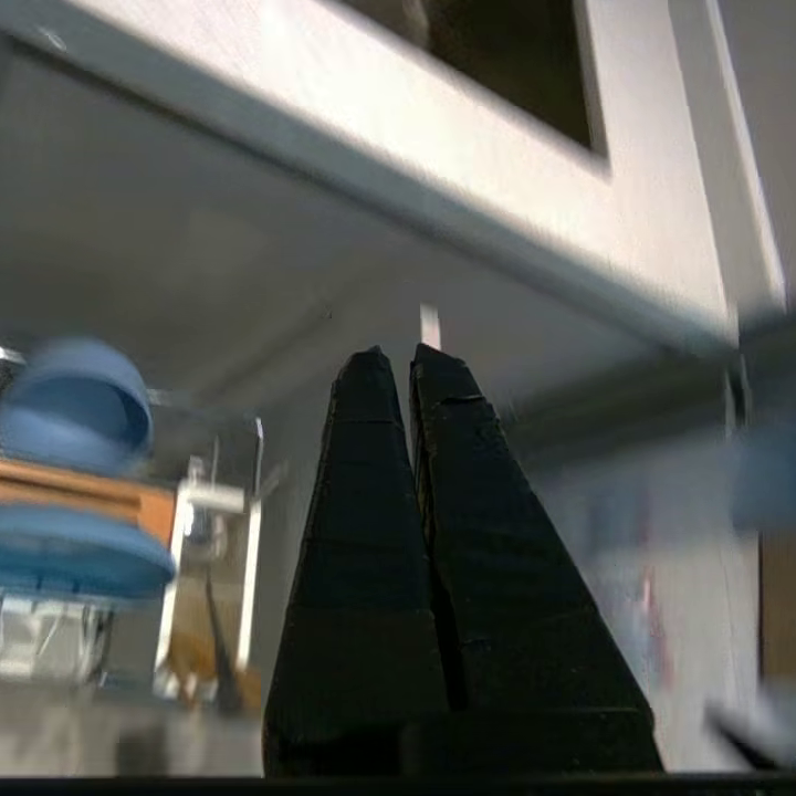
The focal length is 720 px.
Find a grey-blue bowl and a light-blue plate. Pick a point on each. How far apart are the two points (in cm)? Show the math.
Grey-blue bowl: at (73, 421), depth ≈ 54.7 cm
Light-blue plate: at (34, 548), depth ≈ 44.1 cm
Difference in the image plane ≈ 7.6 cm
Depth difference = 54.7 - 44.1 = 10.6 cm
Straight-line distance = sqrt(difference in the image plane^2 + depth difference^2) = sqrt(7.6^2 + 10.6^2) = 13.0 cm
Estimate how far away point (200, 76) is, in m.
0.389
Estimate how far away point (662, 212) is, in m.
0.634
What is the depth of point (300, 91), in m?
0.412
